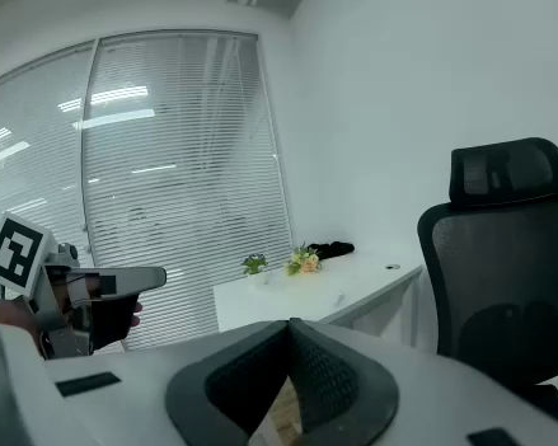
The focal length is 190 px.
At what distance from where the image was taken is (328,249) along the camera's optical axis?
3.674ft

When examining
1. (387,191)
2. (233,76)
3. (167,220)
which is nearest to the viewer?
(387,191)

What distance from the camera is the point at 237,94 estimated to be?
1043 millimetres

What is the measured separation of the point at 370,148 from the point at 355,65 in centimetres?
45.1

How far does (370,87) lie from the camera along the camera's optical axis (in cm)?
73.5

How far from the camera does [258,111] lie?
1095 mm

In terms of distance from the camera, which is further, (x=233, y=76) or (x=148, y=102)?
(x=233, y=76)

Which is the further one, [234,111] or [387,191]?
[234,111]

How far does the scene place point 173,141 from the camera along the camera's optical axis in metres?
0.905

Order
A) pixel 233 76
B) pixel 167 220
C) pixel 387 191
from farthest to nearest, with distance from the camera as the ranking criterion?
pixel 233 76
pixel 167 220
pixel 387 191

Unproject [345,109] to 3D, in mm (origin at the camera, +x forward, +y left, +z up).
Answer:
(920, -353, 618)

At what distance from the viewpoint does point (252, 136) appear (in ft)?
3.525

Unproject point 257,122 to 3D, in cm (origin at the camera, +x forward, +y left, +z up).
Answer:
(108.9, 13.6, 61.0)

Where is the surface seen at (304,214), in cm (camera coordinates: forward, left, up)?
(114.5, -15.3, 5.4)

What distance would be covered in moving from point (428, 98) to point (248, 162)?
910mm

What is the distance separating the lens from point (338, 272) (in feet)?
2.666

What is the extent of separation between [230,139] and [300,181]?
476 millimetres

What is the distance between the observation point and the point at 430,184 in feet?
1.972

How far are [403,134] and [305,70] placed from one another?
3.014 feet

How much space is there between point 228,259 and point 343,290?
617mm

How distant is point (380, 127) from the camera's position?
752 millimetres

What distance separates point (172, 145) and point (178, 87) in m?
0.374

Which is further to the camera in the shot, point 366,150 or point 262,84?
point 262,84
